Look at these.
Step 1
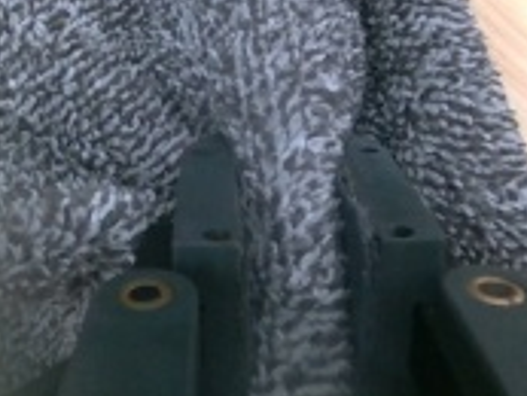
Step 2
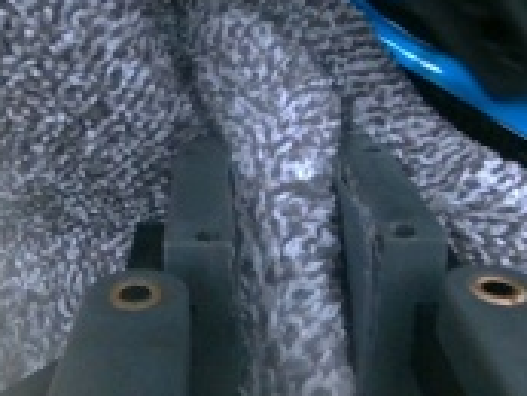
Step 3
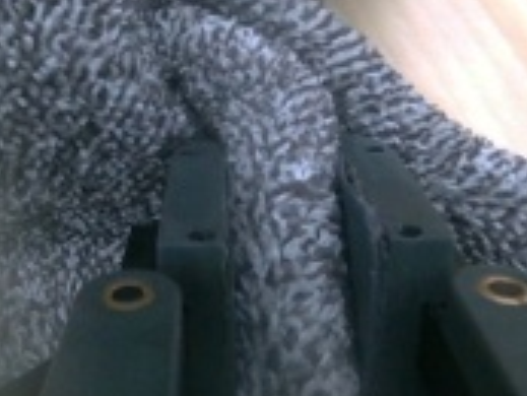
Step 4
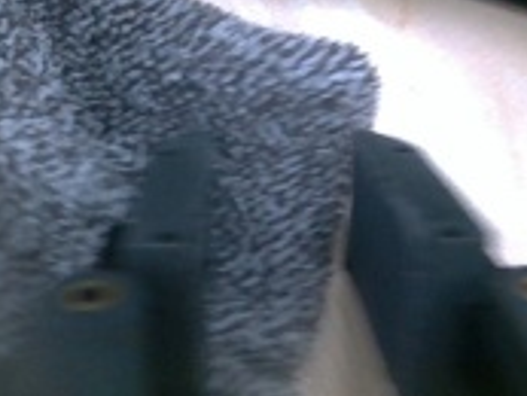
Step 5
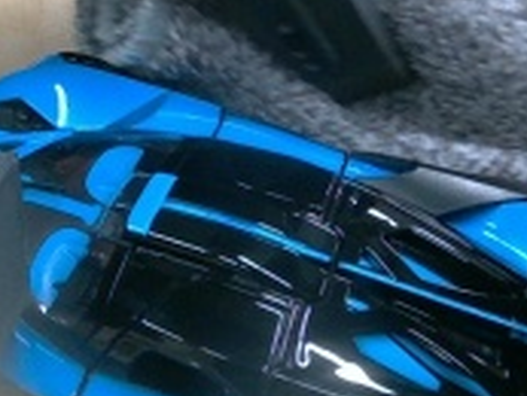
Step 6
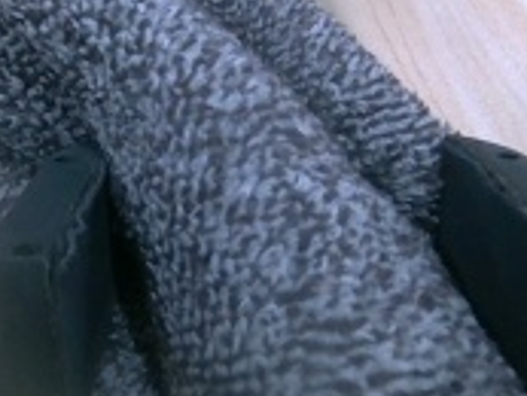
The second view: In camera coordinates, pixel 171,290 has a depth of 65 mm.
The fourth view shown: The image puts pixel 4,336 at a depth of 90 mm.
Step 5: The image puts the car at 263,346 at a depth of 91 mm.
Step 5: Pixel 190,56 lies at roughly 131 mm from the camera.
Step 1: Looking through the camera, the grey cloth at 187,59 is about 93 mm away.
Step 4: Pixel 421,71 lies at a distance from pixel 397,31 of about 10 mm.
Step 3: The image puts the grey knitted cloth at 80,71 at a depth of 81 mm.
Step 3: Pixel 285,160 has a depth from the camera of 81 mm.
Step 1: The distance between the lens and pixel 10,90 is 83 mm.
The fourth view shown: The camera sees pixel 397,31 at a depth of 134 mm.
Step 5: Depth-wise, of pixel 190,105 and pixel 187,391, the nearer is pixel 187,391.
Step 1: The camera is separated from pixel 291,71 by 91 mm.
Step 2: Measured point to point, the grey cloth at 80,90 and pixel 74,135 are 6 mm apart.
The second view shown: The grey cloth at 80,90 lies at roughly 84 mm from the camera.
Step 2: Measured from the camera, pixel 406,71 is 115 mm away.
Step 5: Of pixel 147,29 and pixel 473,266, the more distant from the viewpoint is pixel 147,29.
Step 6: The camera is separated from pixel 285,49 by 96 mm.
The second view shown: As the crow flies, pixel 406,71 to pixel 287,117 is 39 mm.
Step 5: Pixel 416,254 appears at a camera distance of 101 mm.
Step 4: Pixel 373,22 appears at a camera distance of 135 mm.
